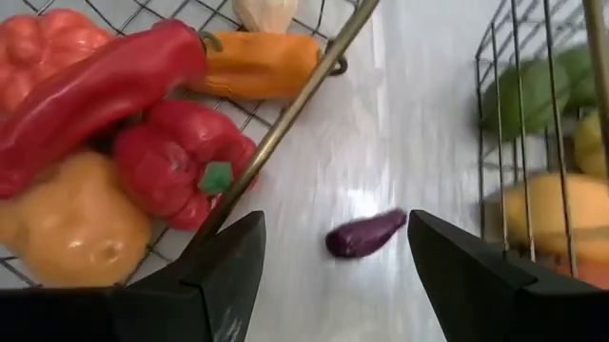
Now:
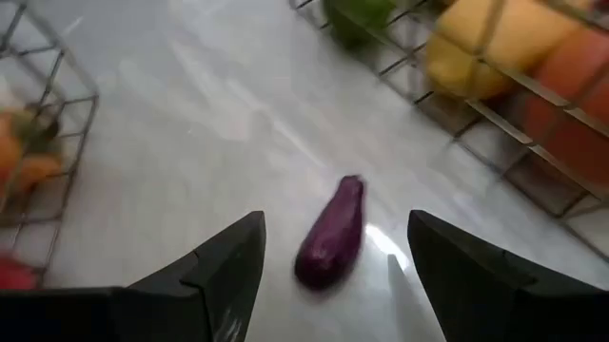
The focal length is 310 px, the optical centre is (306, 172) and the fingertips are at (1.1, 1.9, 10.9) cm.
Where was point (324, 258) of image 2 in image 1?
[349, 246]
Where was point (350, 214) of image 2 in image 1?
[381, 233]
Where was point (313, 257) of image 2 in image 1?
[342, 239]
